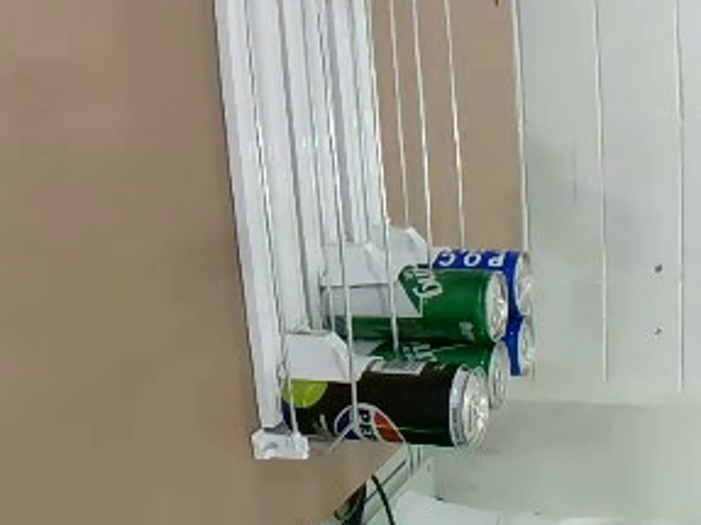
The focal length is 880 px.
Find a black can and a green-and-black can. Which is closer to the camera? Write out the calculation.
Black can: pixel (416, 404), depth ≈ 56.4 cm
Green-and-black can: pixel (443, 306), depth ≈ 62.3 cm
Comparison: 56.4 < 62.3
Answer: black can
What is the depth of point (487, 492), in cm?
227.4
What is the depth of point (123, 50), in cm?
44.3
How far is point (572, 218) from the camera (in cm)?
209.4
